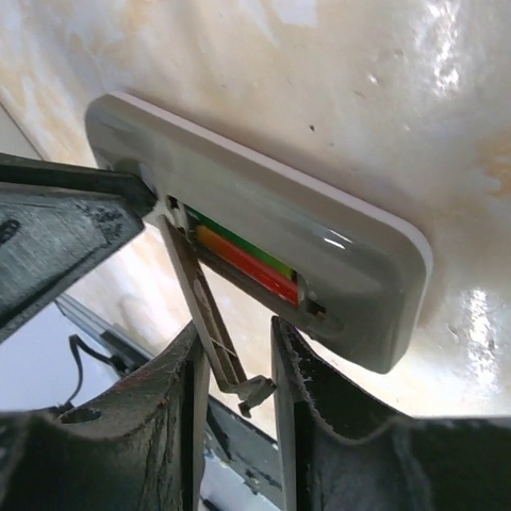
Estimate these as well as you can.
For the shortest reach from an image edge to the remote control at (357, 267), should the arm enter from the left or right edge? right
To slide the remote control at (357, 267) toward the centre of the photo, which side of it should I push, left or right? right
